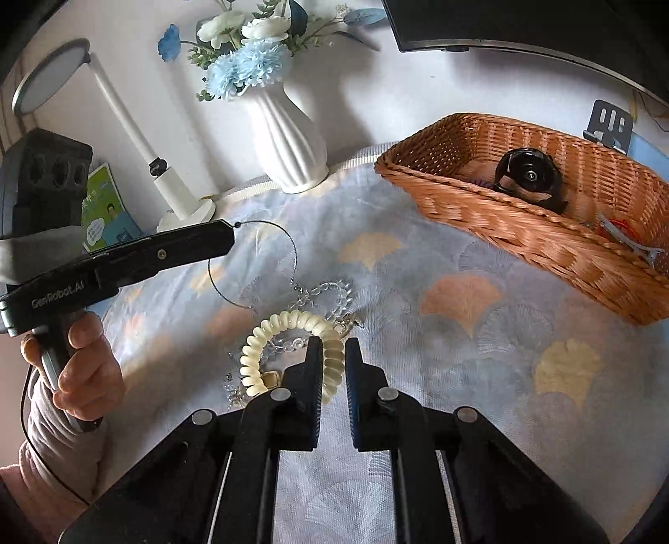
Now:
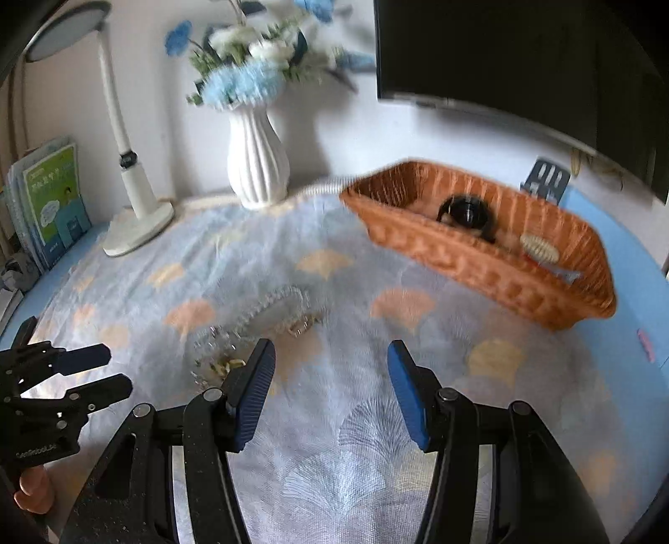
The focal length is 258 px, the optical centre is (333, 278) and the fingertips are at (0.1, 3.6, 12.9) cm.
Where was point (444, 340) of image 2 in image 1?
[508, 343]
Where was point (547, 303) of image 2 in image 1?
[628, 290]
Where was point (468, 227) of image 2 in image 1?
[532, 190]
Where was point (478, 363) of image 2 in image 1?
[546, 374]
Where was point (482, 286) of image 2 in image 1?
[555, 268]
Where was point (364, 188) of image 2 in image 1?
[406, 157]
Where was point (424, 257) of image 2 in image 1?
[485, 232]
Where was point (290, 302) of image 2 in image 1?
[329, 301]
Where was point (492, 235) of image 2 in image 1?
[562, 198]
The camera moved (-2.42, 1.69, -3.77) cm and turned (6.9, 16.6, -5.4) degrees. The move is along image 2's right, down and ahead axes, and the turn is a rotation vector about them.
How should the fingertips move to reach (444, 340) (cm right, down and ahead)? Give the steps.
In image 1: (508, 343)
Lens distortion: too large to triangulate
Estimated depth ≈ 18.3 cm
Right of the camera ≈ 8.7 cm
Down from the camera ≈ 4.8 cm
Offset = (right, down, depth) − fingertips = (8.7, 4.8, 18.3) − (0.1, 3.6, 12.9) = (8.6, 1.2, 5.4) cm
Is that point where the fingertips would close? no
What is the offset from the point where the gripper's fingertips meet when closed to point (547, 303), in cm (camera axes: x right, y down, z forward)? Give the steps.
In image 1: (628, 290)
Lens distortion: too large to triangulate
Estimated depth ≈ 15.2 cm
Right of the camera ≈ 17.1 cm
Down from the camera ≈ 2.0 cm
Offset = (right, down, depth) − fingertips = (17.1, 2.0, 15.2) − (0.1, 3.6, 12.9) = (17.0, -1.6, 2.3) cm
Is that point where the fingertips would close? no
